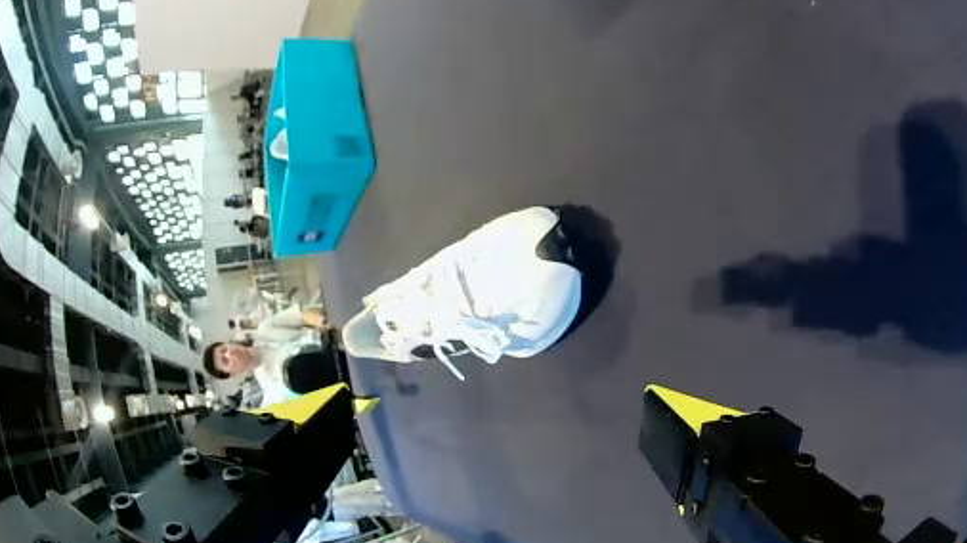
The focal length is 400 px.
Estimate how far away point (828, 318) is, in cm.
15.5
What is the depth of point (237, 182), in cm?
605.6
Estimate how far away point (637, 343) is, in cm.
26.0
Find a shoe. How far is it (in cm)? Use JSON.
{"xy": [499, 293], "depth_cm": 26.5}
